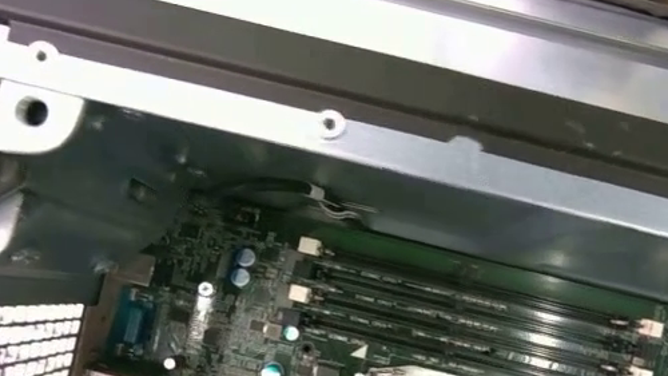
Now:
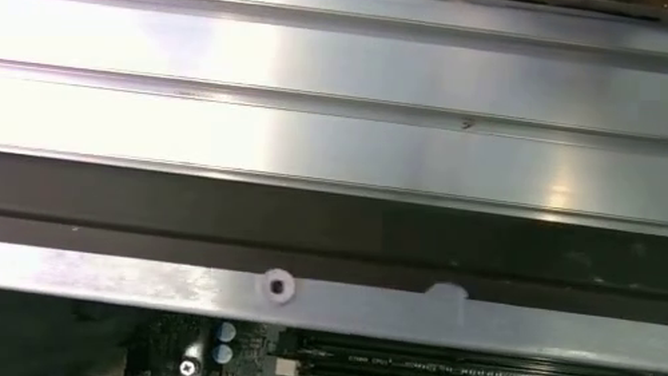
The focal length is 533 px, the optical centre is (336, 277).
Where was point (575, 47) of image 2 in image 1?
[597, 38]
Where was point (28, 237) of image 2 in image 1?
[132, 63]
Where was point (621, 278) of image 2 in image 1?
[608, 147]
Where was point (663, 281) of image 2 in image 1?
[641, 154]
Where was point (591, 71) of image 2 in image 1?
[610, 62]
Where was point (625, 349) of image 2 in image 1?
[606, 208]
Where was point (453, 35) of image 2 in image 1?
[485, 14]
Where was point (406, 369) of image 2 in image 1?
[408, 313]
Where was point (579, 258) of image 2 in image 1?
[575, 127]
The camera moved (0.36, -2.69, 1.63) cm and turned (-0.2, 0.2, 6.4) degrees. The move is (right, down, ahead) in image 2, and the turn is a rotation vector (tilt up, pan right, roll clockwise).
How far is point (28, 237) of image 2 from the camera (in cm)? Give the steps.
Same point in image 1: (132, 63)
Lens distortion: small
With the camera's turn undone = (132, 63) rotated by (0.2, -0.2, -6.4) degrees = (107, 85)
Disparity in y = 85 - 237 = -152 px
Pixels from centre = 85 - 277 = -192 px
Depth = (focal length · move down - pixels from centre · move ahead) / disparity = (533 · (-2.69) - (-192) · 1.63) / (-152) = (-1433.77 - (-312.96)) / (-152) = -1120.81 / (-152) = 7.4 cm
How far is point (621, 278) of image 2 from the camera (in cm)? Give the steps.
Same point in image 1: (608, 147)
Lens distortion: small
With the camera's turn undone = (608, 147) rotated by (0.2, -0.2, -6.4) degrees = (590, 116)
Disparity in y = 116 - 278 = -162 px
Pixels from centre = 116 - 277 = -161 px
Depth = (focal length · move down - pixels from centre · move ahead) / disparity = (533 · (-2.69) - (-161) · 1.63) / (-162) = (-1433.77 - (-262.43)) / (-162) = -1171.34 / (-162) = 7.2 cm
